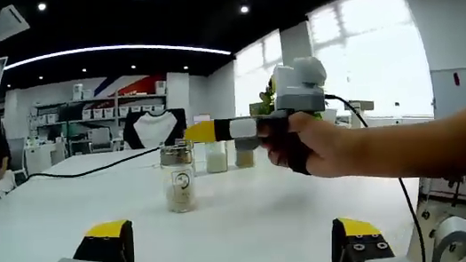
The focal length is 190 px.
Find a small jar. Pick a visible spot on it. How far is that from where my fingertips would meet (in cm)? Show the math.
Where the fingertips would meet: pixel (230, 212), depth ≈ 12.4 cm
Small jar: pixel (176, 157), depth ≈ 23.4 cm
Ahead = object depth - fingertip depth = 23.4 - 12.4 = 11.0 cm
Right of the fingertips ≈ -7.3 cm
Down from the fingertips ≈ -2.9 cm
Straight-line distance = sqrt(ahead^2 + right^2 + down^2) = sqrt(11.0^2 + (-7.3)^2 + (-2.9)^2) = 13.5 cm
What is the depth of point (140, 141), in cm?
114.0
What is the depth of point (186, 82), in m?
5.289
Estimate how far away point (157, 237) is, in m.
0.170
